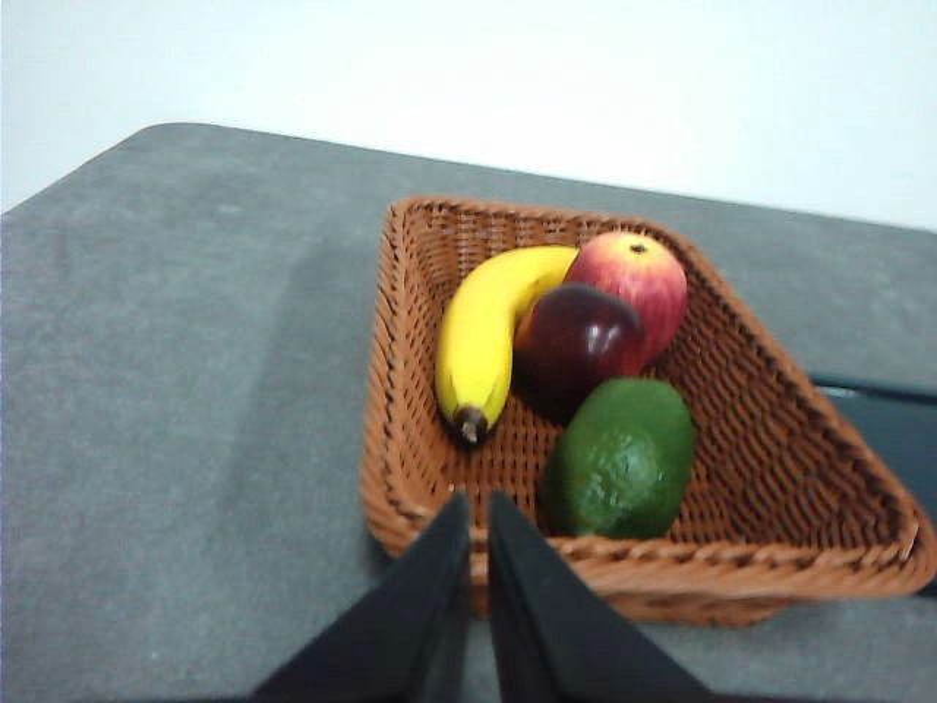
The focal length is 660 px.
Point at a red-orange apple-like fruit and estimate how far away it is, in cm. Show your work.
Pixel: (633, 283)
Edge pixels: (593, 237), (677, 328)
Apparent span = √((677 - 593)² + (328 - 237)²) = 124 px
Real span ≈ 6.7 cm
Depth = focal length × real span / apparent span = 660 × 6.7 / 124 = 35.7 cm
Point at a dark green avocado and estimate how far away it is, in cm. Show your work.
Pixel: (622, 462)
Edge pixels: (553, 447), (689, 470)
Apparent span = √((689 - 553)² + (470 - 447)²) = 138 px
Real span ≈ 5.1 cm
Depth = focal length × real span / apparent span = 660 × 5.1 / 138 = 24.4 cm
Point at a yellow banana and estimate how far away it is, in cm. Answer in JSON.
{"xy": [491, 330], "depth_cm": 32.0}
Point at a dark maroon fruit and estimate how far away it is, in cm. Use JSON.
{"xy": [574, 337], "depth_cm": 30.7}
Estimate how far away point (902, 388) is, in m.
0.436
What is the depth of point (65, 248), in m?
0.426
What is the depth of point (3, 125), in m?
0.658
